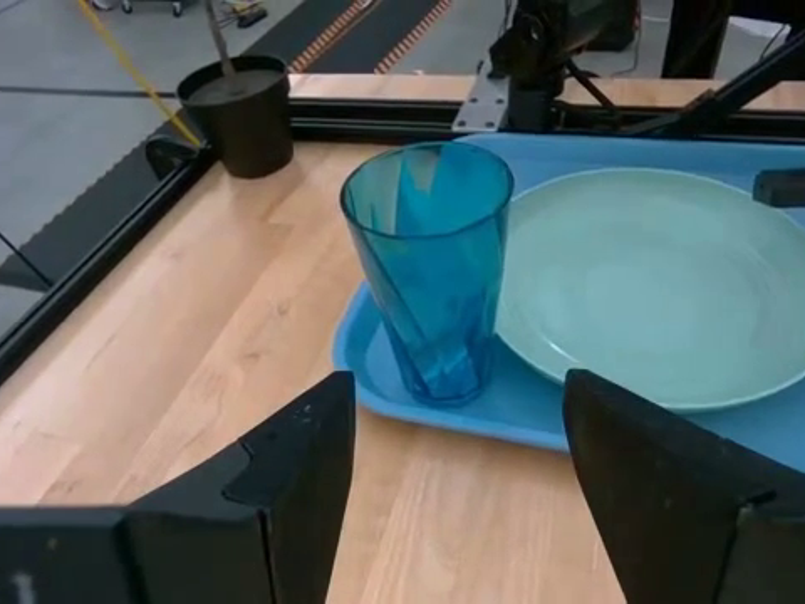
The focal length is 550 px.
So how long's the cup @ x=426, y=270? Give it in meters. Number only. 0.146
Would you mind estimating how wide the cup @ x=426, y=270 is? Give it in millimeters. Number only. 78
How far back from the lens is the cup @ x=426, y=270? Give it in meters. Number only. 0.278
